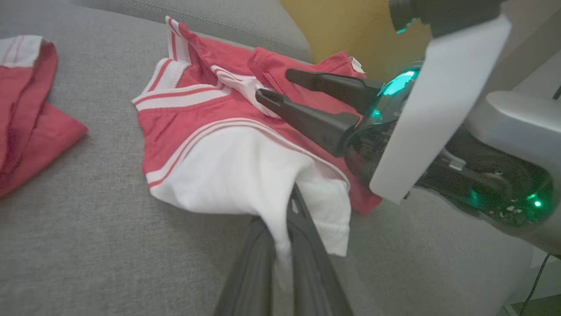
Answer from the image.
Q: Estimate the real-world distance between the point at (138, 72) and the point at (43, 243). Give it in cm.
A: The segment joining the point at (138, 72) and the point at (43, 243) has a length of 15.6 centimetres.
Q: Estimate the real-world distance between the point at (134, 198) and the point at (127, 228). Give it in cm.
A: The segment joining the point at (134, 198) and the point at (127, 228) has a length of 1.8 centimetres.
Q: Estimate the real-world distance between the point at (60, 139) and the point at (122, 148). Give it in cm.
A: The segment joining the point at (60, 139) and the point at (122, 148) has a length of 3.2 centimetres.
